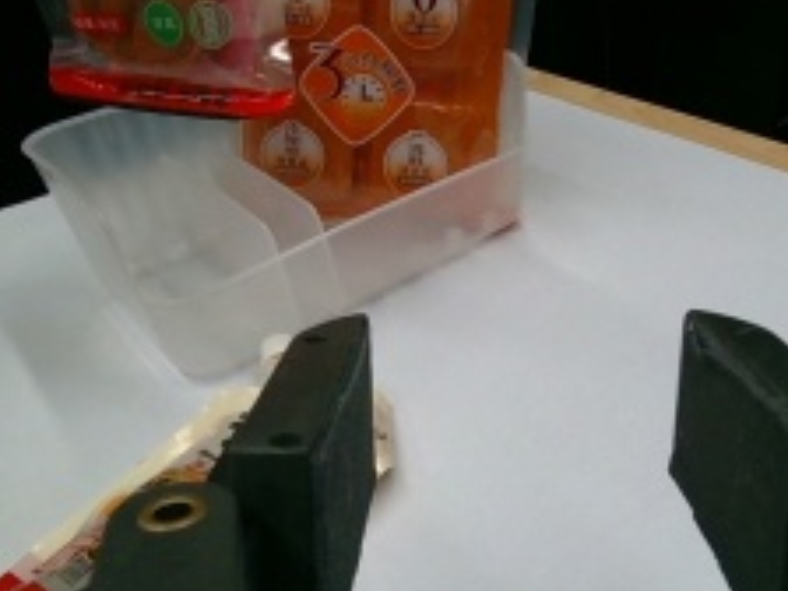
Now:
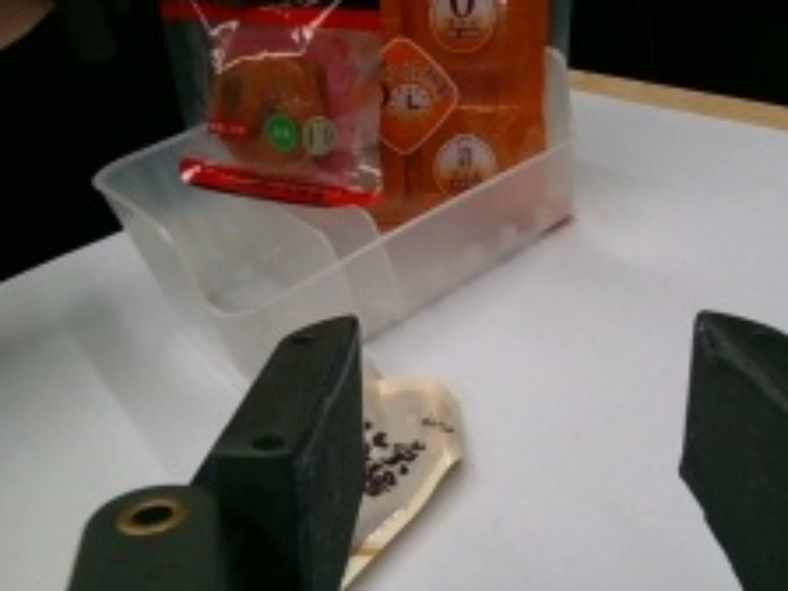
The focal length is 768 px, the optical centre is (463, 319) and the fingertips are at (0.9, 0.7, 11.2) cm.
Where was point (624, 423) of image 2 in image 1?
[562, 438]
